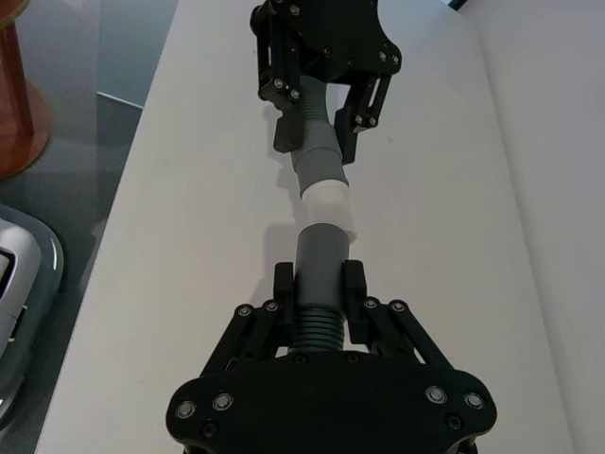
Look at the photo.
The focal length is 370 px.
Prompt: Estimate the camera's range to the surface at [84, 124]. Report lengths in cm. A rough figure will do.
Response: 110 centimetres

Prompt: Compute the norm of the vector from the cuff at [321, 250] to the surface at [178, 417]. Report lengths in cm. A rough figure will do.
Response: 10 centimetres

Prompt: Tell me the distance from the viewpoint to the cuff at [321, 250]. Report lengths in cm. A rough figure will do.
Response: 17 centimetres

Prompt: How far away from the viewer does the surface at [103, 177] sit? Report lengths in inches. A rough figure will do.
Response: 42 inches

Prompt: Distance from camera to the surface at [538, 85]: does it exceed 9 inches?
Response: Yes

